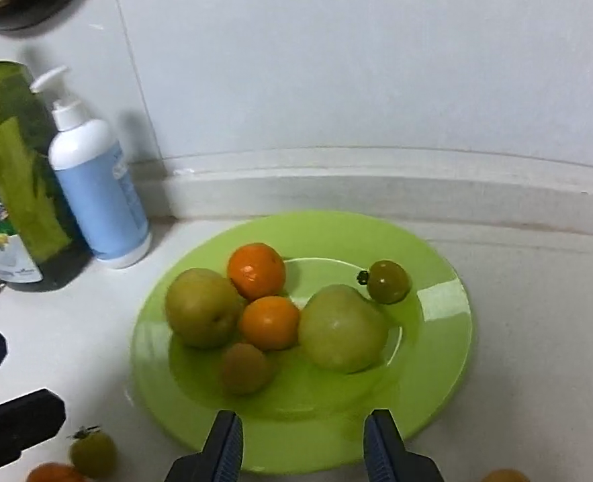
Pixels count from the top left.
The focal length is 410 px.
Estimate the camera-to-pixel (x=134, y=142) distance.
38.3 cm.

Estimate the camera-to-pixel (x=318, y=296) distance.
22.8 cm.

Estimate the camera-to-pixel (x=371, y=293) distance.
27.0 cm.

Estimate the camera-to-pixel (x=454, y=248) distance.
32.2 cm.

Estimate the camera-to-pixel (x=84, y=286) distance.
34.8 cm.

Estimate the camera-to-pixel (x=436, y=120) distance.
31.7 cm.

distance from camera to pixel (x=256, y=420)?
20.9 cm.

